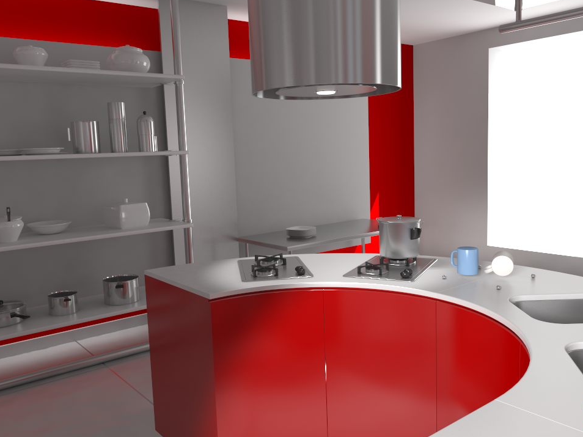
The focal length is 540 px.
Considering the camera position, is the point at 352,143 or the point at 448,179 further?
the point at 448,179

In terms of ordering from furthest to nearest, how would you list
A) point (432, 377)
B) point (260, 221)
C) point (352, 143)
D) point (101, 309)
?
1. point (352, 143)
2. point (260, 221)
3. point (101, 309)
4. point (432, 377)

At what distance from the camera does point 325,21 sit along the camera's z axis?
201 centimetres

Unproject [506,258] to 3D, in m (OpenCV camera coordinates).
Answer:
(0.82, 0.15, 2.05)

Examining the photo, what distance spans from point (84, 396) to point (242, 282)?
5.41 feet

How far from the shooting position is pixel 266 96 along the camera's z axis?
99.3 inches

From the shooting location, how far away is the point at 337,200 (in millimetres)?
5442

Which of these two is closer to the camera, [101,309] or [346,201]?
[101,309]

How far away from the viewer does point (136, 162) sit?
4.13 meters

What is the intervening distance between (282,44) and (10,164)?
2402 millimetres

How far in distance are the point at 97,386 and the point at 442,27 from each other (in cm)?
459

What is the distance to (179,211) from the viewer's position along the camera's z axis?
4.30 meters

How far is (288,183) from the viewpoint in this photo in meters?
5.04

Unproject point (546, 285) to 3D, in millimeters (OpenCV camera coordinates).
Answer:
(941, 246, 1995)

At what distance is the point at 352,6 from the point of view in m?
2.01

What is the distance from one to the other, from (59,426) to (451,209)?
15.4 ft

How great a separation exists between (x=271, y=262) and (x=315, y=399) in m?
0.64

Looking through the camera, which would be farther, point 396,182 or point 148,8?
point 396,182

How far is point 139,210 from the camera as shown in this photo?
3726 millimetres

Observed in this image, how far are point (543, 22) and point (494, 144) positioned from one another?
5.41m

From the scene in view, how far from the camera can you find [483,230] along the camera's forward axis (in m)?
5.94

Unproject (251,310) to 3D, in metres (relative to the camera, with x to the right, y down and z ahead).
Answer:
(-0.16, 0.36, 2.14)

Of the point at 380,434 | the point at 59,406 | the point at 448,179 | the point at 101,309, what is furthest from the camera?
the point at 448,179
